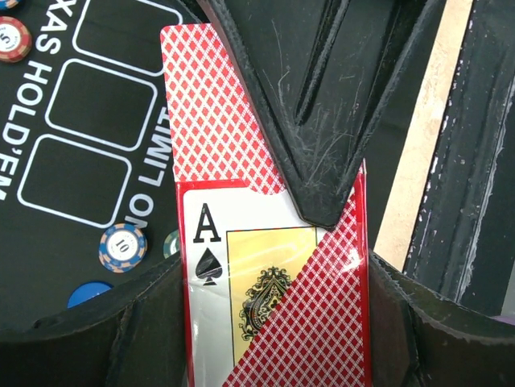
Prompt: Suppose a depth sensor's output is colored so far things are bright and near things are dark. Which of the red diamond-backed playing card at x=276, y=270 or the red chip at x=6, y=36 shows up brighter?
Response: The red chip

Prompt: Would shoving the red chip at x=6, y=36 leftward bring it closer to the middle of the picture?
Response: No

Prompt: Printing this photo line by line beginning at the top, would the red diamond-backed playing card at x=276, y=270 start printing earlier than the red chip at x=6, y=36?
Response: No

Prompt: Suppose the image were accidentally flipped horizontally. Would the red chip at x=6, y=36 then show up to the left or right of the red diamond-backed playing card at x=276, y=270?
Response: Right

